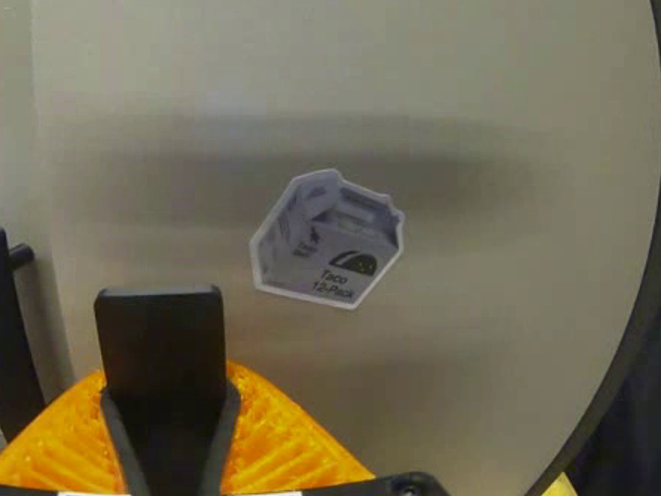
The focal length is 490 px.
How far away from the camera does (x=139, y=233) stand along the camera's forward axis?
129 millimetres

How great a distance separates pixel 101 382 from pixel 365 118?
10.8cm

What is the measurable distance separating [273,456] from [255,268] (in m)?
0.06

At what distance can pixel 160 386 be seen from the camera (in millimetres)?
113

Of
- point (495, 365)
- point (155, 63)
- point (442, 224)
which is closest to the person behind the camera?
point (155, 63)

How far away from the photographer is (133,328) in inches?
4.24

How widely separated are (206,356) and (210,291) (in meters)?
0.02

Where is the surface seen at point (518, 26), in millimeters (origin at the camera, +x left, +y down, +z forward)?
(-61, -68, 120)

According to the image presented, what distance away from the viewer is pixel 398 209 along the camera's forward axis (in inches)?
5.35

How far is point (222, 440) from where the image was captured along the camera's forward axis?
10.3 centimetres

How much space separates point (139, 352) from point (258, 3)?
0.354 ft

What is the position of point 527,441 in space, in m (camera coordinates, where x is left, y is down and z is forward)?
(-0.092, 0.096, 0.181)

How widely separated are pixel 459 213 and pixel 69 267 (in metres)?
0.12

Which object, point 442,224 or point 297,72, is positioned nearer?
point 297,72

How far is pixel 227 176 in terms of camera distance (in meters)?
0.13

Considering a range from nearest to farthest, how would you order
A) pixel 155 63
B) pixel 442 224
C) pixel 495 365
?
pixel 155 63, pixel 442 224, pixel 495 365

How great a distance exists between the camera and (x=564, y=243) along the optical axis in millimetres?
147

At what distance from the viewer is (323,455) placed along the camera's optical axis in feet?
0.33

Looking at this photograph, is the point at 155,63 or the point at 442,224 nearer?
the point at 155,63

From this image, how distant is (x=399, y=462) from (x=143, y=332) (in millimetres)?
127

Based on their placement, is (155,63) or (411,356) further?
(411,356)

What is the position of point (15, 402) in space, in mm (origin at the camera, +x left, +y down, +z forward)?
(108, 72, 141)

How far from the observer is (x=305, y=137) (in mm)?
125
